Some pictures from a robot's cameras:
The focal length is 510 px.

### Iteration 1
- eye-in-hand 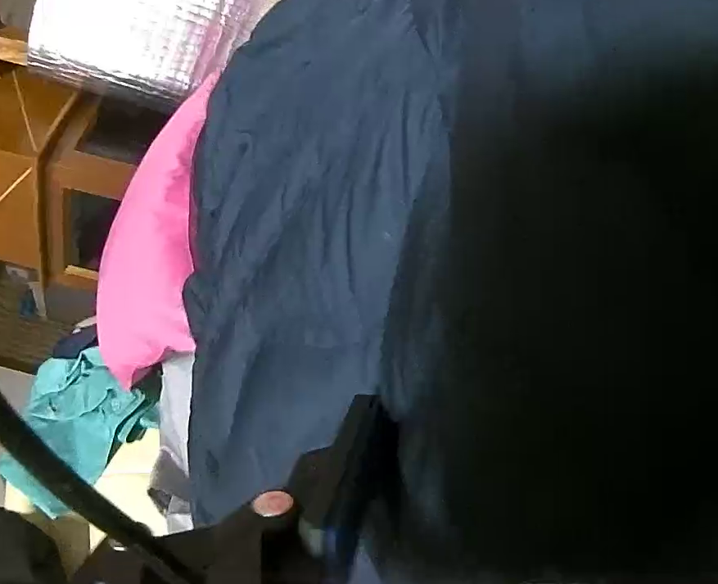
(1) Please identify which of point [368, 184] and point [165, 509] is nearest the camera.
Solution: point [368, 184]

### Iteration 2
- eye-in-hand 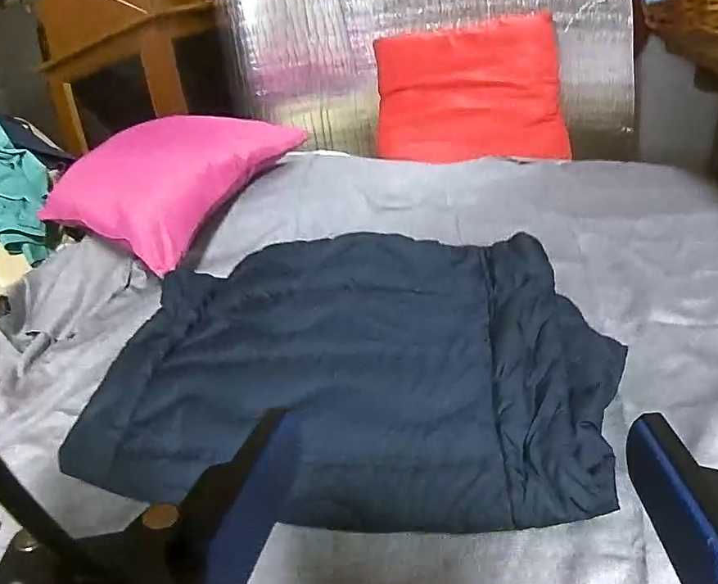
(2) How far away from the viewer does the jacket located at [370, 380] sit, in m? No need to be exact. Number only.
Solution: 0.39
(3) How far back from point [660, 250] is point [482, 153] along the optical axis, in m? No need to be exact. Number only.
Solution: 0.39

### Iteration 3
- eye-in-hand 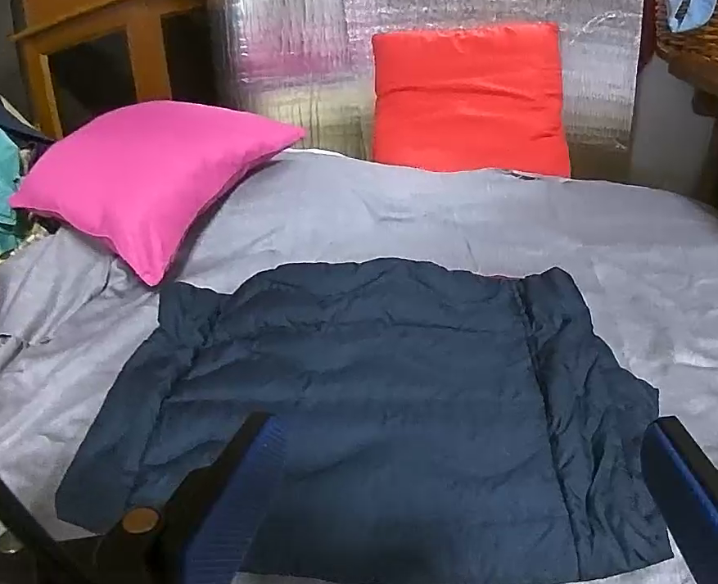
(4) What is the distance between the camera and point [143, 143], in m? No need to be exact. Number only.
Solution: 0.72
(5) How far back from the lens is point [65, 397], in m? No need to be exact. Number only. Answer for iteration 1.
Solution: 0.95
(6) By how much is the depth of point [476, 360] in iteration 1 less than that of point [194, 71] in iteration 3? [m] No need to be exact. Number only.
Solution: 1.01

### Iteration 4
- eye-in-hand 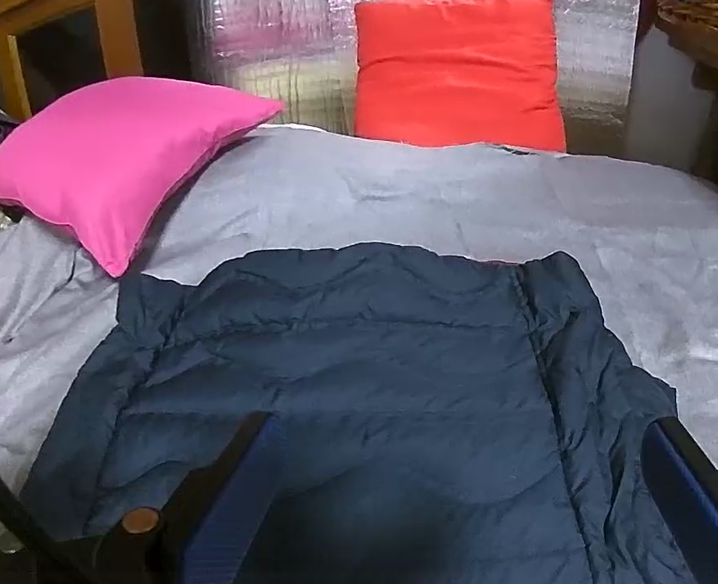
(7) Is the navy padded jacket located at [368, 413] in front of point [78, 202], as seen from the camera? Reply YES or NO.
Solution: YES
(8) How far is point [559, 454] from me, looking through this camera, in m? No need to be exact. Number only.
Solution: 0.29
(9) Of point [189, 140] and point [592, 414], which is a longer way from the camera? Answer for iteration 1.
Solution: point [189, 140]
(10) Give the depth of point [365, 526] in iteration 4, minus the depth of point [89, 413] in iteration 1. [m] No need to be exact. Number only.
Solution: -0.64
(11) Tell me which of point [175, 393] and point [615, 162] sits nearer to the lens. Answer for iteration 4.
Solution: point [175, 393]
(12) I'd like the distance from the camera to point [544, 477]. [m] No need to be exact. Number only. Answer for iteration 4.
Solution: 0.28
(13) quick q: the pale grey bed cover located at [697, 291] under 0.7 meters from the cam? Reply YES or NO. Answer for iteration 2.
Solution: YES
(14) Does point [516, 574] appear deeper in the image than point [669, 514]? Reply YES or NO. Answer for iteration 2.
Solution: YES
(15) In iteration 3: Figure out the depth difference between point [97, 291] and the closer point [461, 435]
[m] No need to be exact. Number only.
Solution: 0.38
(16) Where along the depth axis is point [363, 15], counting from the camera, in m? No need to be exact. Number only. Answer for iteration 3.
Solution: 1.02
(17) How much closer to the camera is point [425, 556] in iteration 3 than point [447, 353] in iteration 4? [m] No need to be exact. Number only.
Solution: 0.07
